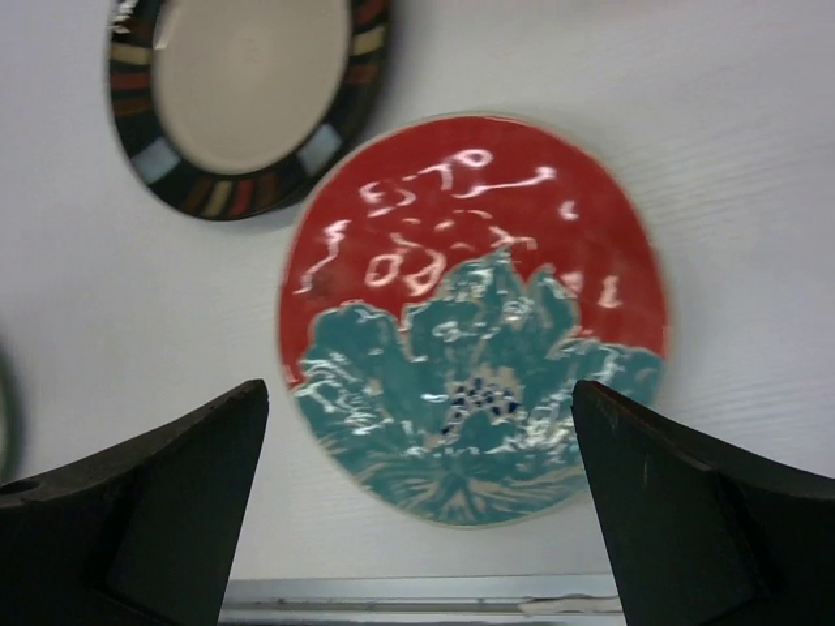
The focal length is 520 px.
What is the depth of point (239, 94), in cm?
34.0
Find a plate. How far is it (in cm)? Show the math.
Pixel: (471, 273)
Edge pixels: (388, 134), (553, 505)
Apparent size = √((553 − 388)² + (505 − 134)²) = 406 px
Physical size ≈ 21.5 cm
Distance from the camera = focal length × physical size ÷ apparent size = 520 × 21.5 ÷ 406 = 27.5 cm
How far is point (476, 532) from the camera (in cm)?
28.7
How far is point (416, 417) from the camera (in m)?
0.292
